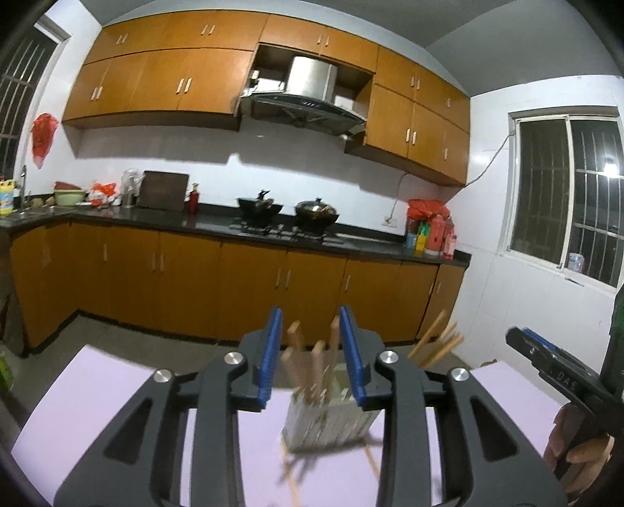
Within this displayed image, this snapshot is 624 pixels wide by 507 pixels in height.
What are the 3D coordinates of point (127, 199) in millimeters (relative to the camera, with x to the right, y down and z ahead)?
(-1463, -437, 1452)

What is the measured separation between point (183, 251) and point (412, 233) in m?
1.910

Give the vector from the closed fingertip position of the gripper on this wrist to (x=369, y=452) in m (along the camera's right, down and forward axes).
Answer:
(0.098, 0.299, 0.161)

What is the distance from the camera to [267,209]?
4.860 feet

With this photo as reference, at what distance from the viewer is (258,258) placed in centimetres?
135.9

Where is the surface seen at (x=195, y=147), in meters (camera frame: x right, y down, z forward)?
(-0.922, -0.854, 1.610)

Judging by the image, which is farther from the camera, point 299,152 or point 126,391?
point 299,152

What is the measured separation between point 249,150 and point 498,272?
7.316 feet

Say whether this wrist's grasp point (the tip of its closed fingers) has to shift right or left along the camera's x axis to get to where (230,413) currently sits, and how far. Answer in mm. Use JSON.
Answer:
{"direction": "left", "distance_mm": 23}

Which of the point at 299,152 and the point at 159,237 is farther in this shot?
the point at 299,152

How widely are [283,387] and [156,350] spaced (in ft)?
2.723

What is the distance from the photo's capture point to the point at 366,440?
1.053 ft

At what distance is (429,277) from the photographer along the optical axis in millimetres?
1717

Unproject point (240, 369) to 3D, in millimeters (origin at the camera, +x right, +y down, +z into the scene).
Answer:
(-25, 39, 73)

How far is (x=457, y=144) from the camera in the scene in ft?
5.751

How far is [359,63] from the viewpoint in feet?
4.555

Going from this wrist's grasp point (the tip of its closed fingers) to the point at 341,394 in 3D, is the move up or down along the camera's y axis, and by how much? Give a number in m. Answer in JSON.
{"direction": "down", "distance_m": 0.174}

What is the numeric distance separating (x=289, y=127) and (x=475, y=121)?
1.824m

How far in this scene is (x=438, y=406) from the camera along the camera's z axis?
2.50 inches

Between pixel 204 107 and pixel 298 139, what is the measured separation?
819 mm

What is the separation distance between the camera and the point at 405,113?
61.87 inches

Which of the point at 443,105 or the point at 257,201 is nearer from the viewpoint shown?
the point at 257,201

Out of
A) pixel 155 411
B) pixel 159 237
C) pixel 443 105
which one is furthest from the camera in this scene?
pixel 443 105

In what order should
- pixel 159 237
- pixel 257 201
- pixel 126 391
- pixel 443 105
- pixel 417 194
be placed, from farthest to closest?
1. pixel 417 194
2. pixel 443 105
3. pixel 257 201
4. pixel 159 237
5. pixel 126 391

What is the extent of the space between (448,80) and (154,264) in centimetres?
295.0

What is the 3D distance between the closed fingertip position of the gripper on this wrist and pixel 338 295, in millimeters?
1446

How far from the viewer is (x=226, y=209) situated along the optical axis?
1.762m
